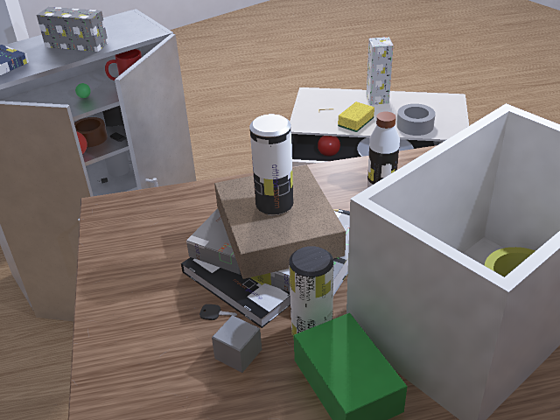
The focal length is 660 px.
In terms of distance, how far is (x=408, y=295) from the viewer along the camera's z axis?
2.376ft

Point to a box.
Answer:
(349, 372)

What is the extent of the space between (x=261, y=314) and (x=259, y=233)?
0.353ft

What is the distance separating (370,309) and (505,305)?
0.674ft

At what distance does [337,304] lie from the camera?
35.53 inches

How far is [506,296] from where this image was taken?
0.611m

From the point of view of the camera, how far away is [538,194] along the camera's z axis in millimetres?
887

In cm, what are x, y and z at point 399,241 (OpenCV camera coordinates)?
(12.6, 3.3, 69.4)

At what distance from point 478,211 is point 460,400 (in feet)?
1.000

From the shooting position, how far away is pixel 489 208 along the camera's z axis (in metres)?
0.964

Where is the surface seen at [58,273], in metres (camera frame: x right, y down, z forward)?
(-0.654, 0.187, 1.944)

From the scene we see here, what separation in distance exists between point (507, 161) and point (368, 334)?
1.016 feet

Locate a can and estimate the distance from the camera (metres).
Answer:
(311, 288), 0.773 metres

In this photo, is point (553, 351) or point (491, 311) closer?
point (491, 311)

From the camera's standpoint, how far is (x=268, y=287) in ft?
2.979

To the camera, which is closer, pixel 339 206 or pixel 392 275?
pixel 392 275

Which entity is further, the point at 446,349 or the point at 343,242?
the point at 343,242

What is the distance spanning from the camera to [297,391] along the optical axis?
2.601ft

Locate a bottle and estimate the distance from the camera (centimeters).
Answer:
(383, 149), 104.4 centimeters

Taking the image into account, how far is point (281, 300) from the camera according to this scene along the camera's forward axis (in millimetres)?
887
